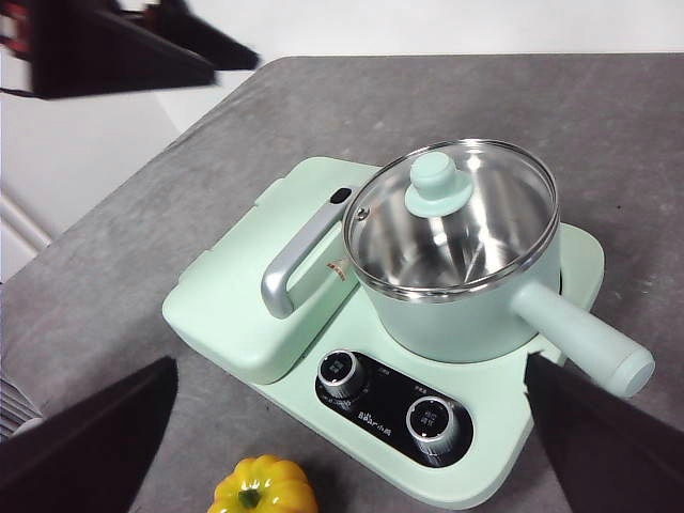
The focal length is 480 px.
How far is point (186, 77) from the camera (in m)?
0.275
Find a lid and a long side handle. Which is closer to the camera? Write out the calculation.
Lid: at (454, 218), depth ≈ 32.7 cm
Long side handle: at (613, 360), depth ≈ 26.3 cm
Compare the depths: 26.3 < 32.7
Closer: long side handle
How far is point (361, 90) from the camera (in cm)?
82.8
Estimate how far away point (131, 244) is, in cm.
73.8
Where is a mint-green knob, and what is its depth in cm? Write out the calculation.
Location: (440, 189)
Edge pixels: (433, 216), (447, 155)
Size in pixels = √((447 − 433)² + (216 − 155)²) = 63 px
Real size ≈ 4.1 cm
Depth = focal length × real size ÷ size in pixels = 480 × 4.1 ÷ 63 = 31.2 cm
